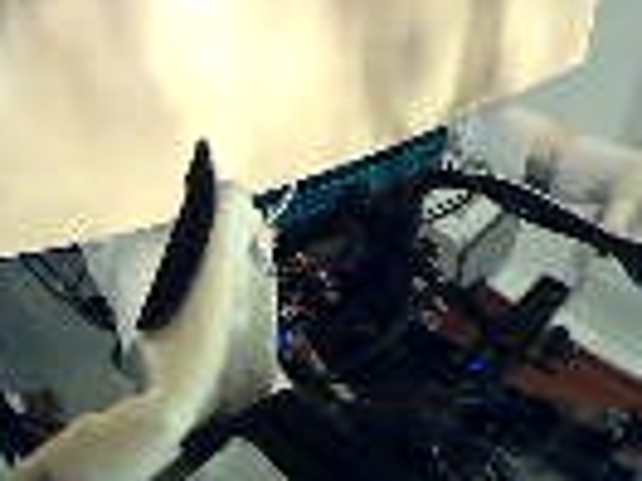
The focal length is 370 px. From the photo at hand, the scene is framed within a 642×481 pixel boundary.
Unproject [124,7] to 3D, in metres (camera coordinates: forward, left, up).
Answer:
(0.171, 0.120, 0.116)

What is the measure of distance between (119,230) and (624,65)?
1292 millimetres

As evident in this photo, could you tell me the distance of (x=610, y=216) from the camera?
1.110ft

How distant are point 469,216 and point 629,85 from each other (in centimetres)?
70.8

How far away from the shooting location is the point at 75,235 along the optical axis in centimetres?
26.2

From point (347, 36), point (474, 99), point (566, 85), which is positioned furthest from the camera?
point (566, 85)

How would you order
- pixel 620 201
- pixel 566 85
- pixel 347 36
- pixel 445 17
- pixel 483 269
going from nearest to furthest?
pixel 347 36 < pixel 445 17 < pixel 620 201 < pixel 566 85 < pixel 483 269

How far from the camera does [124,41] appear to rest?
0.186 meters

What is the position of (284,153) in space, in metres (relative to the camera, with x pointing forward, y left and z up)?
(0.309, 0.031, 0.070)

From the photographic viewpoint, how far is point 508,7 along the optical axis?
0.349 m

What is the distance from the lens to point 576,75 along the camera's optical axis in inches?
38.18

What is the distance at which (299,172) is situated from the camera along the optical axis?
0.332m

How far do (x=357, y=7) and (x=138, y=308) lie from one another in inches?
11.02

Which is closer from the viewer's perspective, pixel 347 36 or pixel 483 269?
pixel 347 36

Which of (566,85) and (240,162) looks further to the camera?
(566,85)

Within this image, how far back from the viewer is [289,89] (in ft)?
0.878

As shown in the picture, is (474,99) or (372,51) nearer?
(372,51)

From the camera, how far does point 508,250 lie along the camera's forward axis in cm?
155.1

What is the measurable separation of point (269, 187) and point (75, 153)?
0.511ft

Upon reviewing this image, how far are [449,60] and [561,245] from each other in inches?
53.60

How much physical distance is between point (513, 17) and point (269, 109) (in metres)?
0.342

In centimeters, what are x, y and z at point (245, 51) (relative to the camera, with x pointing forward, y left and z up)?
(22.8, 5.5, 12.1)

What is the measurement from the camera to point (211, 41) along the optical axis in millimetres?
211
